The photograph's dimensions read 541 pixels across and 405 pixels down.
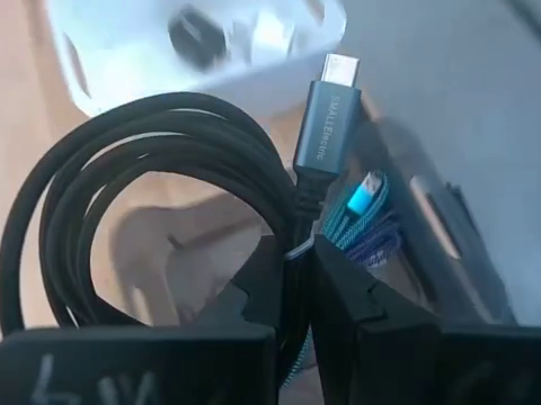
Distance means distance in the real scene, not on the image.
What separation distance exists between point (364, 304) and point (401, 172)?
0.205m

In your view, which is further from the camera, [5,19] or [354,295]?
[5,19]

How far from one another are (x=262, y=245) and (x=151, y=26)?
0.296 m

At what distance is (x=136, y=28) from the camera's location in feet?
1.030

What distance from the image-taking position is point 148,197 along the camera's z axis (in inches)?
11.75

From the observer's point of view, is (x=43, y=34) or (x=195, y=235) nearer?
(x=195, y=235)

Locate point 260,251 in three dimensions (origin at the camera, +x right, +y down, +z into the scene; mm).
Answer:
(-3, 13, 97)

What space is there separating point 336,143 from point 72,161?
81 mm

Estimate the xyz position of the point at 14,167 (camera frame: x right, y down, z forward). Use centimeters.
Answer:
(-22.1, -3.1, 30.2)

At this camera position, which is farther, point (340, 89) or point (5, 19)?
point (5, 19)

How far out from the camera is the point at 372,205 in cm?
25.6

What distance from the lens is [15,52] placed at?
341mm

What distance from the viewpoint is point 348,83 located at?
89 mm

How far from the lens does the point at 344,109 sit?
0.289ft

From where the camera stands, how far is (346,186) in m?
0.266

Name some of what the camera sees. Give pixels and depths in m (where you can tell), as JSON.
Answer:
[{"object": "grey plug", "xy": [329, 107], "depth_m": 0.088}, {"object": "black coiled cable", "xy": [151, 203]}]

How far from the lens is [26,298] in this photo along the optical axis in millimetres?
266

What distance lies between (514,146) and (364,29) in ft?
0.587
